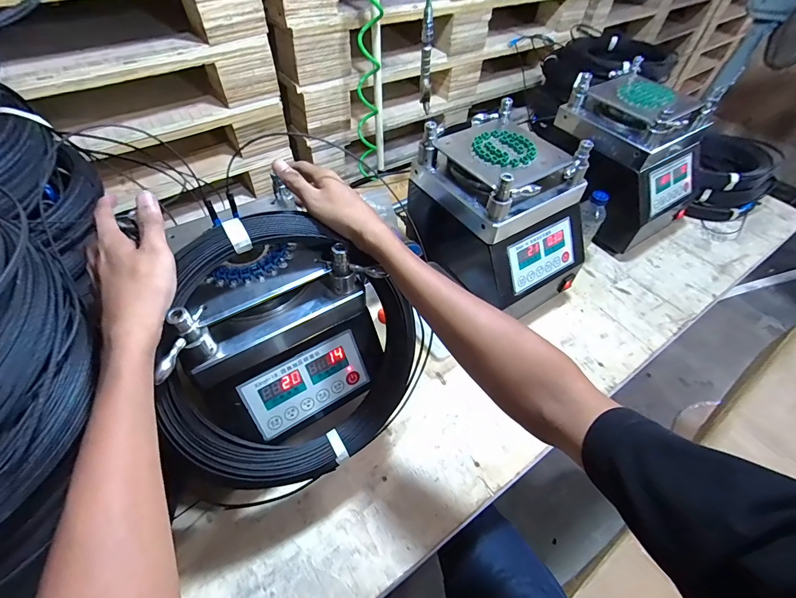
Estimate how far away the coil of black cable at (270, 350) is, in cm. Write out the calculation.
Endpoints: (282, 210), (282, 486)
Actual span ≈ 32.0 cm
Span in the image = 486 - 210 = 276 px
Focal length ≈ 370 px
Distance from the camera = focal length × actual span / span in the image = 370 × 32.0 / 276 = 42.9 cm
